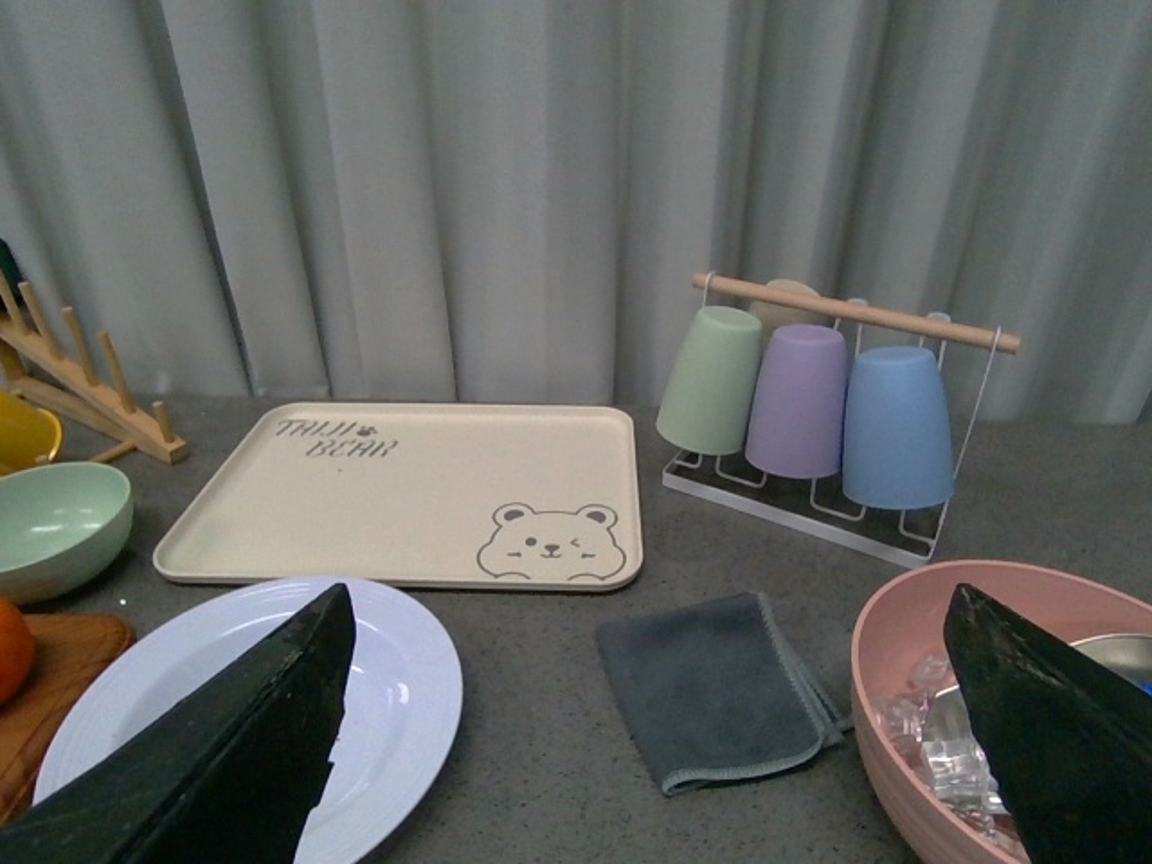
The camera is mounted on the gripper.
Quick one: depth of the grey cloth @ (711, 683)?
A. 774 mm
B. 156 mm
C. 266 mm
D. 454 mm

D. 454 mm

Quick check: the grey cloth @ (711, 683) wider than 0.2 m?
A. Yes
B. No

B. No

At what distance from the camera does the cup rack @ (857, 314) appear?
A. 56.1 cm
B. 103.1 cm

A. 56.1 cm

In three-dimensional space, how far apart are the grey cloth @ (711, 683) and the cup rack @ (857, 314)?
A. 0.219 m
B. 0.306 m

B. 0.306 m

